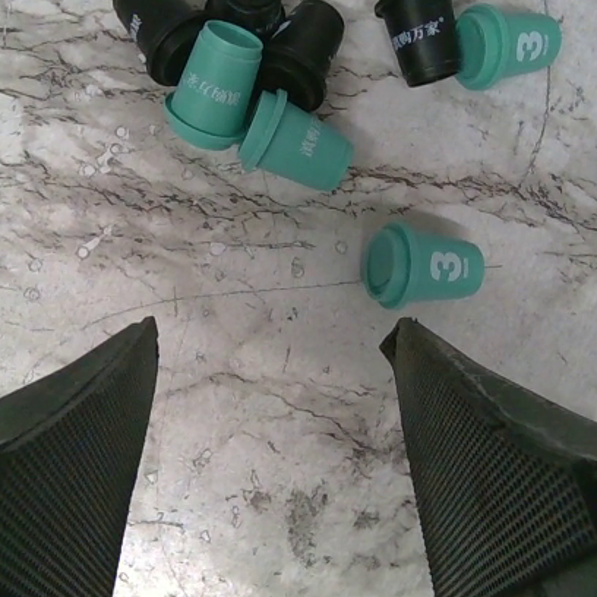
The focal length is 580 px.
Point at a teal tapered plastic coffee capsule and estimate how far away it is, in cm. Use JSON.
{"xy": [408, 264], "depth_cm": 22.4}
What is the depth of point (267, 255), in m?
0.25
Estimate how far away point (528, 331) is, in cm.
26.3
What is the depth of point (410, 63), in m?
0.25
